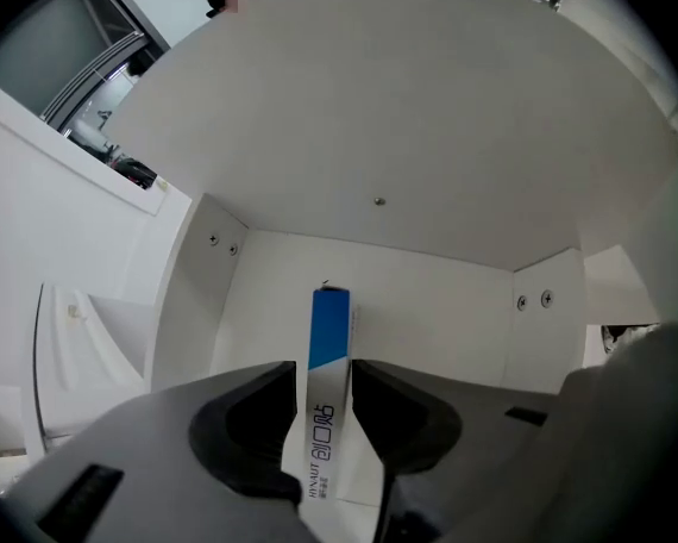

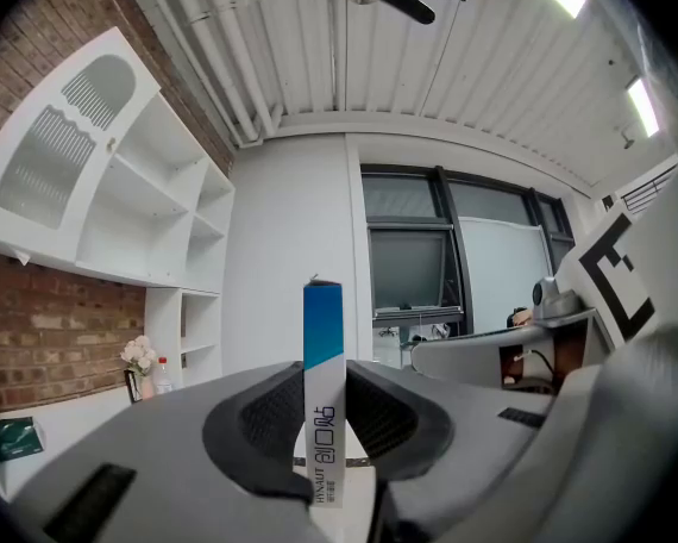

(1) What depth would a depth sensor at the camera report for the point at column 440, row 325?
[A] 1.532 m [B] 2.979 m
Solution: A
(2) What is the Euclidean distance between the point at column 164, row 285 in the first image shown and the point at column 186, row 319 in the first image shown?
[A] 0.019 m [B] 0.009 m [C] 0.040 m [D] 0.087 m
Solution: C
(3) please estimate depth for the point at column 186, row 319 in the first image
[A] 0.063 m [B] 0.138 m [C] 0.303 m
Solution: B
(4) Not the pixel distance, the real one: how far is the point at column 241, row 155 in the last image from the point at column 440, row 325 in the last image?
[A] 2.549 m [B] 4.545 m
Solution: A
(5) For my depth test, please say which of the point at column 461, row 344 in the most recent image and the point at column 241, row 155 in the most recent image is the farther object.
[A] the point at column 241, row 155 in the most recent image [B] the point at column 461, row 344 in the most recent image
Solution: A
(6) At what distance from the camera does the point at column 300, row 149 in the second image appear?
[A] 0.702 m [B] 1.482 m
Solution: B
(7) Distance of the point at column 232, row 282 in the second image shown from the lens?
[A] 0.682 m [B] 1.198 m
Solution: B
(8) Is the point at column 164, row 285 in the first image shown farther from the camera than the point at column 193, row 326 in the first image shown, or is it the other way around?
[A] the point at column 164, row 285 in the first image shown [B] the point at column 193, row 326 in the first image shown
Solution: B
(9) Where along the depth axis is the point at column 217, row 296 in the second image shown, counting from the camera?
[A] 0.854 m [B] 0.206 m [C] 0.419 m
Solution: A
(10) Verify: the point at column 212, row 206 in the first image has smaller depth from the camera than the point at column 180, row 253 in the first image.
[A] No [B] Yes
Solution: A
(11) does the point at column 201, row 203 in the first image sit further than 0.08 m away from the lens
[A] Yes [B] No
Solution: A
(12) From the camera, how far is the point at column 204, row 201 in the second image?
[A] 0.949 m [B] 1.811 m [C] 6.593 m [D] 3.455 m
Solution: A
